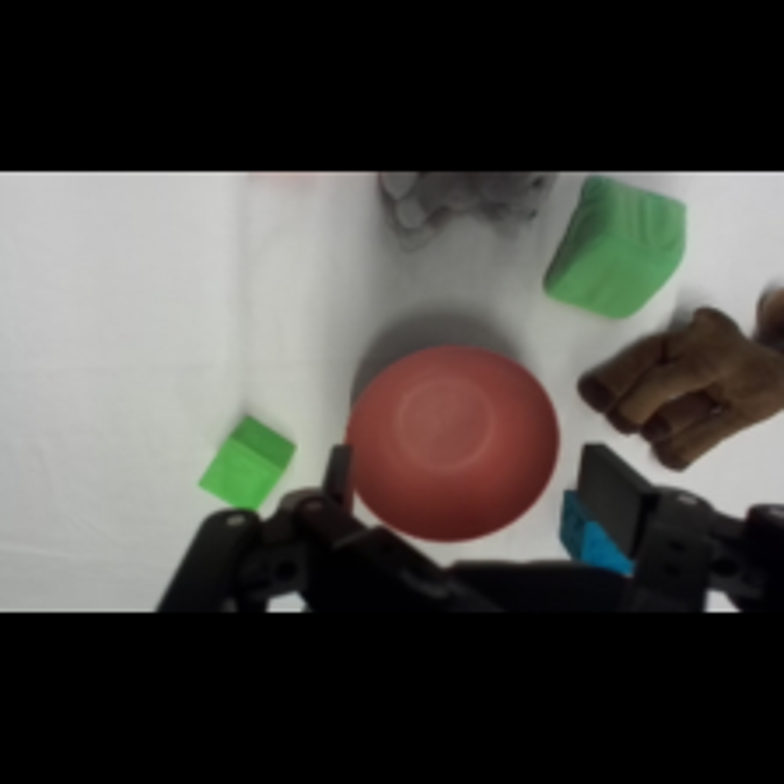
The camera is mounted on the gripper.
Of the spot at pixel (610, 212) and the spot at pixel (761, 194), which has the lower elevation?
It's the spot at pixel (761, 194).
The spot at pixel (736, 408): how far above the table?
Its height is 4.1 cm.
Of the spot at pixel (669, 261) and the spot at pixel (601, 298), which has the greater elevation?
It's the spot at pixel (669, 261).
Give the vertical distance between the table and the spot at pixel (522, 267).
Its height is 0.0 cm.
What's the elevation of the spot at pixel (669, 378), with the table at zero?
Its height is 3.8 cm.
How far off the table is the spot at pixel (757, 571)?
It's 29.6 cm up.
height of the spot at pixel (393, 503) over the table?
It's 4.3 cm up.
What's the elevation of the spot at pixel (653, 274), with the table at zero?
It's 4.5 cm up.
